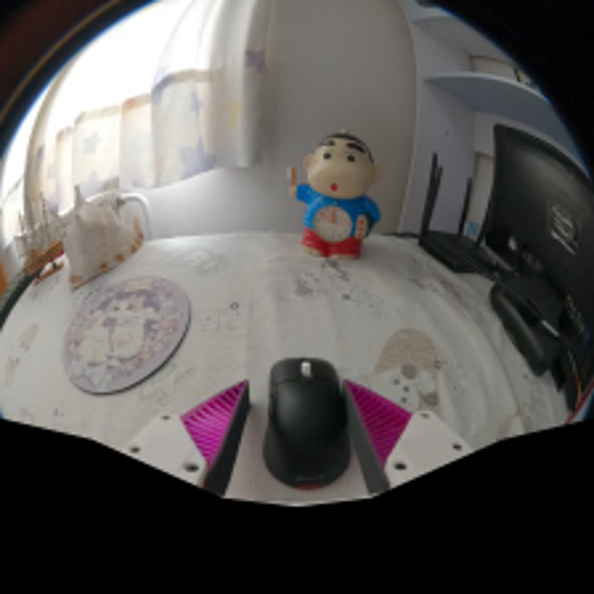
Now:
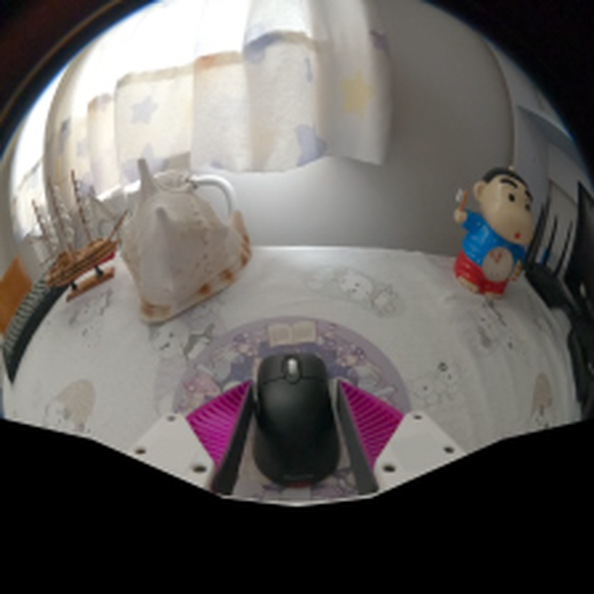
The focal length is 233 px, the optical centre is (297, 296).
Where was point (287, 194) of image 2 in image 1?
[190, 203]
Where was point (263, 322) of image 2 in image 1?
[126, 281]
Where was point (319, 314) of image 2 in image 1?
[159, 275]
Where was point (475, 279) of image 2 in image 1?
[317, 244]
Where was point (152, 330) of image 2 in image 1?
[73, 291]
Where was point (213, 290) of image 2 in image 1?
[109, 266]
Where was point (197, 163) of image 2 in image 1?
[123, 184]
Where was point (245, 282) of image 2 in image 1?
[128, 262]
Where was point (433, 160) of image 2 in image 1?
hidden
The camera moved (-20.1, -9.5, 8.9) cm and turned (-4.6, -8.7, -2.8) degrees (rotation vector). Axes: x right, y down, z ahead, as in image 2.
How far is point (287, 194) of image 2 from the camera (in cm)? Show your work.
Match in image 1: (190, 203)
Lens distortion: too large to triangulate
Depth ≈ 57.2 cm
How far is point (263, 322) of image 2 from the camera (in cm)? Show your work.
Match in image 1: (126, 281)
Lens distortion: too large to triangulate
Depth ≈ 26.6 cm
